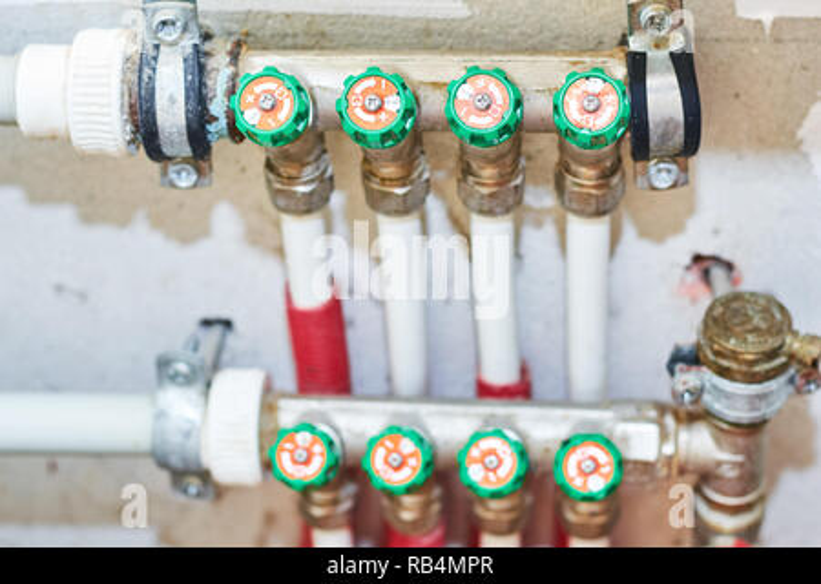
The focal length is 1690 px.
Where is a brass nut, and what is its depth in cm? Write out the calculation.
Pixel: (745, 338)
Endpoints: (699, 329), (785, 345)
Apparent size = √((785 − 699)² + (345 − 329)²) = 87 px
Actual size ≈ 3.1 cm
Depth = focal length × actual size ÷ apparent size = 1690 × 3.1 ÷ 87 = 60.2 cm
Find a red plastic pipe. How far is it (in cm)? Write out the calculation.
Pixel: (320, 347)
Endpoints: (287, 287), (329, 395)
Apparent size = √((329 − 287)² + (395 − 287)²) = 116 px
Actual size ≈ 4.5 cm
Depth = focal length × actual size ÷ apparent size = 1690 × 4.5 ÷ 116 = 65.6 cm
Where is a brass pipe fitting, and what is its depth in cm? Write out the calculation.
Pixel: (300, 174)
Endpoints: (294, 214), (307, 128)
Apparent size = √((307 − 294)² + (214 − 128)²) = 87 px
Actual size ≈ 3.0 cm
Depth = focal length × actual size ÷ apparent size = 1690 × 3.0 ÷ 87 = 58.3 cm
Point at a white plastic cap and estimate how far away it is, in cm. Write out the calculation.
Pixel: (97, 92)
Endpoints: (97, 30), (97, 152)
Apparent size = 152 − 30 = 122 px
Actual size ≈ 4.1 cm
Depth = focal length × actual size ÷ apparent size = 1690 × 4.1 ÷ 122 = 56.8 cm
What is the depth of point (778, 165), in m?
0.618
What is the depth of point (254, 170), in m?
0.640
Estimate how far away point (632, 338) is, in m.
0.670
